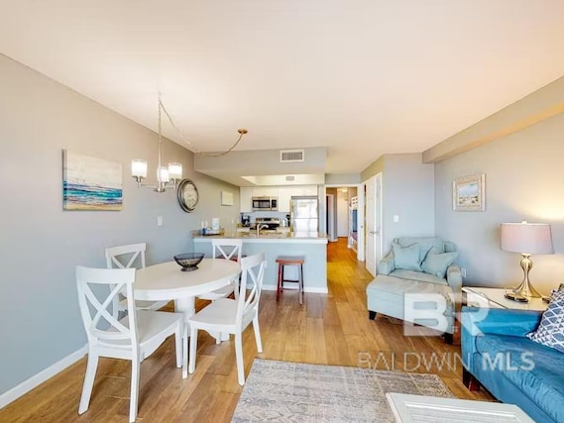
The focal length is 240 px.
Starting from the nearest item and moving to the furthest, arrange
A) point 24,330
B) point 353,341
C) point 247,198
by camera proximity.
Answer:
point 24,330 < point 353,341 < point 247,198

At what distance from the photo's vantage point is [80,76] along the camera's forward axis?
6.13 feet

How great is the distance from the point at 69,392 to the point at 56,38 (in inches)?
93.1

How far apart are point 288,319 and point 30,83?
3.14m

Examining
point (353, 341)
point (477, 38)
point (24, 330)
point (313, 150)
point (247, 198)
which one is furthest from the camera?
point (247, 198)

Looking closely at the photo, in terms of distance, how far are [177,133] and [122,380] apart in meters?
2.66

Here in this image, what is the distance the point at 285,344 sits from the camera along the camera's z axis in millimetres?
2316

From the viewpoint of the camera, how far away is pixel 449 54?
1.55m

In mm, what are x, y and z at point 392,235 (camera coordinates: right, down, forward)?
(1887, 408, 4063)

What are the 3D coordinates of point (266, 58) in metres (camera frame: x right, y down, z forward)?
(-0.10, -1.03, 1.61)

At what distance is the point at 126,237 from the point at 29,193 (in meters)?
0.98

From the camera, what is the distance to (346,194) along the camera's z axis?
10.1m

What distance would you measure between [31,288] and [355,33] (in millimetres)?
2797

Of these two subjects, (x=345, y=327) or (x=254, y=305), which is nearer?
(x=254, y=305)

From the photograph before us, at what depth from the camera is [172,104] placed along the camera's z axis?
7.58 feet

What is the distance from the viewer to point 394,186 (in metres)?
4.04

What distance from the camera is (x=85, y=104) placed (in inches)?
86.5

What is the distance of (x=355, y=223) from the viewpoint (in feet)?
29.7

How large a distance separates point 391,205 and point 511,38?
113 inches

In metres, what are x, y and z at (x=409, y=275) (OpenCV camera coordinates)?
(1.60, 0.81, 2.97)

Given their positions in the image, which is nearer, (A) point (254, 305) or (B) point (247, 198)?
(A) point (254, 305)

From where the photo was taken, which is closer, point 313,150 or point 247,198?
point 313,150

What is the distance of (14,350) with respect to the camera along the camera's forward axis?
5.48 ft
